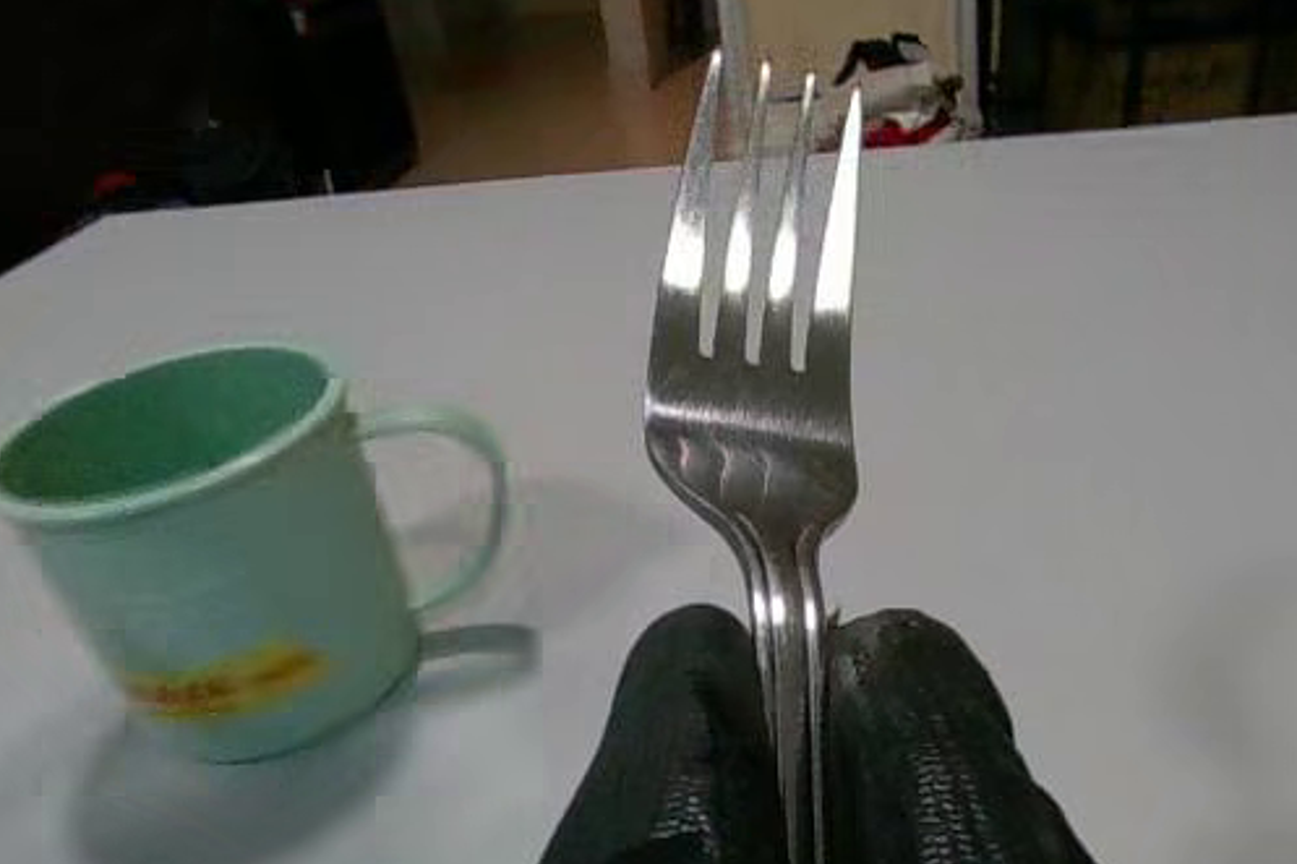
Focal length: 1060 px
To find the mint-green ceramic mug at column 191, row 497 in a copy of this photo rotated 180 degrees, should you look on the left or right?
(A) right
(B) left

(A)

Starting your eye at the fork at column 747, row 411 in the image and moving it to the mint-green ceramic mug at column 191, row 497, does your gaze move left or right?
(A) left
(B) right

(A)

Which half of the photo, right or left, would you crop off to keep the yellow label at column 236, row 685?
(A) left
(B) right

(B)

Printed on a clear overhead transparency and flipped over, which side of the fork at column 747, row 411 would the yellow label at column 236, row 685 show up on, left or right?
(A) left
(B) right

(B)

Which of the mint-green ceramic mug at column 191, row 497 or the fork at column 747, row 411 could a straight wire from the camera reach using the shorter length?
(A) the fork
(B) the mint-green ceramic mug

(A)

